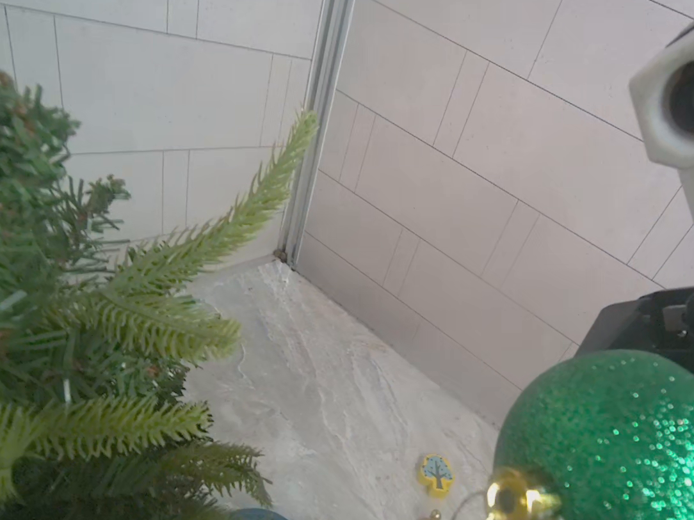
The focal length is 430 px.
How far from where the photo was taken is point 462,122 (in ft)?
2.081

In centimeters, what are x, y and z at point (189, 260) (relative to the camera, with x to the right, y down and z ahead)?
(-5.9, 0.2, 18.2)

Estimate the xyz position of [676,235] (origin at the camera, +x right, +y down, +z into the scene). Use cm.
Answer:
(41.6, -3.2, 48.6)

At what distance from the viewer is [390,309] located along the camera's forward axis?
2.588 ft

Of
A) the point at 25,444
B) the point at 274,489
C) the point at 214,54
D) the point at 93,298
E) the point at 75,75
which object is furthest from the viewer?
the point at 214,54

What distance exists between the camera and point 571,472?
0.243 feet

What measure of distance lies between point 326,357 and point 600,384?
60.1 centimetres

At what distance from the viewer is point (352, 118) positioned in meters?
0.750

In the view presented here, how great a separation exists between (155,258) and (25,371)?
54mm

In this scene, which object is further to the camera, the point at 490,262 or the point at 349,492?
the point at 490,262

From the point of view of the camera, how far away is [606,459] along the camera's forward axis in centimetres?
7.2

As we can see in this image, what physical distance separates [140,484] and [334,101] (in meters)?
0.657

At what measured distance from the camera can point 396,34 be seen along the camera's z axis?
2.200 feet

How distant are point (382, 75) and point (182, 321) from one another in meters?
0.628

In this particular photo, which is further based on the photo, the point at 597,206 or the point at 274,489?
the point at 597,206

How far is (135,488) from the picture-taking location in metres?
0.204

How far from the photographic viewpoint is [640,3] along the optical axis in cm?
47.6

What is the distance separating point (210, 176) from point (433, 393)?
0.455 m

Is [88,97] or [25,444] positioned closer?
[25,444]

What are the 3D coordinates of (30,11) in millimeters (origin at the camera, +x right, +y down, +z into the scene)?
(-280, -207, 486)

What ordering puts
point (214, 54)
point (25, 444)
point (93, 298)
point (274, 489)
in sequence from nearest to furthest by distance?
point (25, 444), point (93, 298), point (274, 489), point (214, 54)

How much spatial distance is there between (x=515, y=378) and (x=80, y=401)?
633mm

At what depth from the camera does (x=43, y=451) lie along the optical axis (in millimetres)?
164
